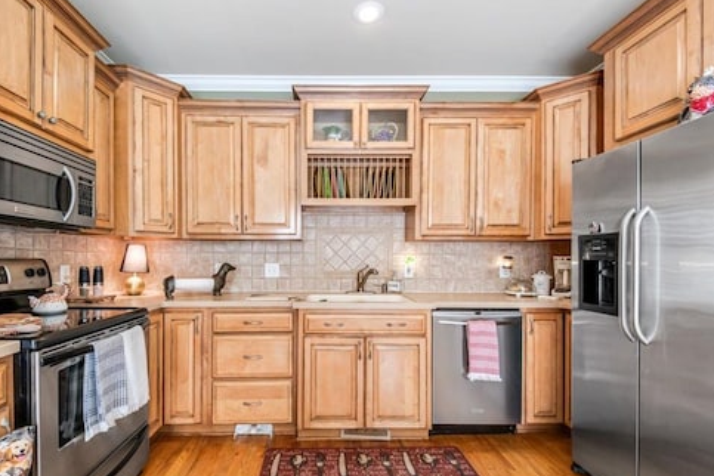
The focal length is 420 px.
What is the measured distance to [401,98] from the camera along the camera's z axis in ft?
10.4

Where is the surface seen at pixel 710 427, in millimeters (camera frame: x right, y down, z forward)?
(1261, 688, 1577)

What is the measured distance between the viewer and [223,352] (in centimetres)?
269

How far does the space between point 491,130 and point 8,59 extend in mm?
2894

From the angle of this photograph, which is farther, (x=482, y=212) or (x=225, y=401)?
(x=482, y=212)

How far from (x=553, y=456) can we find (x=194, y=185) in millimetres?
2969

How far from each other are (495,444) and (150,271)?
9.14 feet

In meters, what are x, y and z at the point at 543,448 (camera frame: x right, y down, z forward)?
(1.16, 1.33, 2.67)

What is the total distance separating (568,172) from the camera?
10.3 ft

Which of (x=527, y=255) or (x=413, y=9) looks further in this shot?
(x=527, y=255)

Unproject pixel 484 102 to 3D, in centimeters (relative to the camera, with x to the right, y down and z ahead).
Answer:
(93, -99, 331)

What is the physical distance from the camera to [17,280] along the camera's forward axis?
1.95 metres

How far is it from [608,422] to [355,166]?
2226 mm

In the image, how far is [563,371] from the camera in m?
2.88

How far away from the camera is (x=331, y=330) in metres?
2.71

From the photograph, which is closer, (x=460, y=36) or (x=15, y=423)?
(x=15, y=423)

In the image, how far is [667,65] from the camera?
2.33 metres

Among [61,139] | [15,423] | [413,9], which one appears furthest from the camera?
[413,9]

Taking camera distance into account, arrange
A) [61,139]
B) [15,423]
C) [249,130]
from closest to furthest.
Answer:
[15,423] → [61,139] → [249,130]

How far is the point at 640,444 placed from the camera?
6.15ft

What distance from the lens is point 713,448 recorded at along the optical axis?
1561 mm

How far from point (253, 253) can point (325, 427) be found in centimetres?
145

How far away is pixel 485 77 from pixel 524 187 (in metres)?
0.93
